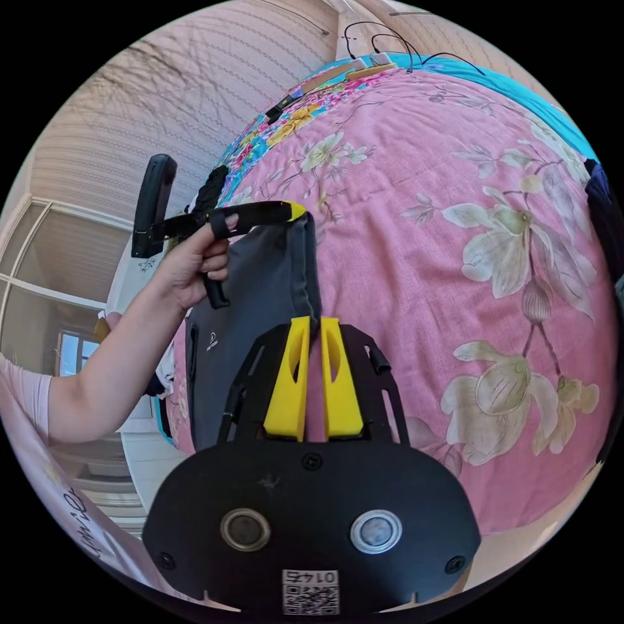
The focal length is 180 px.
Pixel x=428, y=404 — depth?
Pixel x=428, y=404 sits about 10.2 centimeters away.
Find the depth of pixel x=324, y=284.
Looks like 17.5 centimeters.
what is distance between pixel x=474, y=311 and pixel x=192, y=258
Looks like 24.6 centimeters.
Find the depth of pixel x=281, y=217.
It's 17.6 centimeters away.
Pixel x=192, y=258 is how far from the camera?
Estimated at 15.5 centimeters.
